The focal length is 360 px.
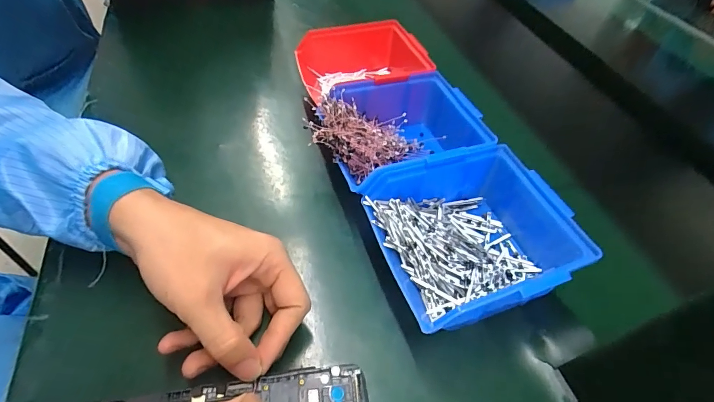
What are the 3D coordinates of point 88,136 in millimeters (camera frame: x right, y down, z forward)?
(-188, -45, 253)

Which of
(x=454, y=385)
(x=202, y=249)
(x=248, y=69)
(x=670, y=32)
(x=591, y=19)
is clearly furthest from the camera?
(x=591, y=19)

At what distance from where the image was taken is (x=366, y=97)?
37.6 centimetres

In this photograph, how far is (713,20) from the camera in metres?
0.761

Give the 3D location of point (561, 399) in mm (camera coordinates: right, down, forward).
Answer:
(141, 137, 250)

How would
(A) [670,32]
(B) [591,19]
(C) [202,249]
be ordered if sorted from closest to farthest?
1. (C) [202,249]
2. (A) [670,32]
3. (B) [591,19]

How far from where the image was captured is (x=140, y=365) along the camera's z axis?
0.245 meters

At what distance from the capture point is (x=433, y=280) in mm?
280

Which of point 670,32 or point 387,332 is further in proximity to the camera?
point 670,32

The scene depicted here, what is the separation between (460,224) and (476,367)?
0.399ft

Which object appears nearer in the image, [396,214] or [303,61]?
[396,214]

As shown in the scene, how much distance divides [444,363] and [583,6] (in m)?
1.533

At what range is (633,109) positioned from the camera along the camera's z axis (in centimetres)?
56.1

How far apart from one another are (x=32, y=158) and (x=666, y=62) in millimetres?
1203

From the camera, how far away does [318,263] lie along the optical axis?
31.9 centimetres

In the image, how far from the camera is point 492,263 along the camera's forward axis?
11.89 inches

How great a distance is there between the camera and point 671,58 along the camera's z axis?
86.4 cm

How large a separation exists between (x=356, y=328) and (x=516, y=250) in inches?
6.19

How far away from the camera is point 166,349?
22.3cm

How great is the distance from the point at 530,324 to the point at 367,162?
188 mm

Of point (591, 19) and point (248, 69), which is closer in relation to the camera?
point (248, 69)

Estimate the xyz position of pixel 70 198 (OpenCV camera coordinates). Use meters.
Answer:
(-0.188, -0.002, 0.237)

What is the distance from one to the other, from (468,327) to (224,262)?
0.185 m
